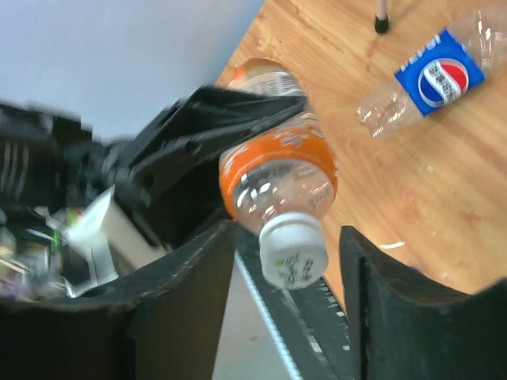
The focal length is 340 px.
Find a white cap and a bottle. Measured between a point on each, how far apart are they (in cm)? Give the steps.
White cap: at (294, 256), depth ≈ 14.5 cm
Bottle: at (471, 47), depth ≈ 37.3 cm
Offset in the image plane ≈ 26.7 cm
Depth offset = 37.3 − 14.5 = 22.8 cm
Distance = √(offset in the image plane² + depth offset²) = √(26.7² + 22.8²) = 35.1 cm
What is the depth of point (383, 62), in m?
0.485
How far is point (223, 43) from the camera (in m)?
0.745
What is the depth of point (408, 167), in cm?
43.4
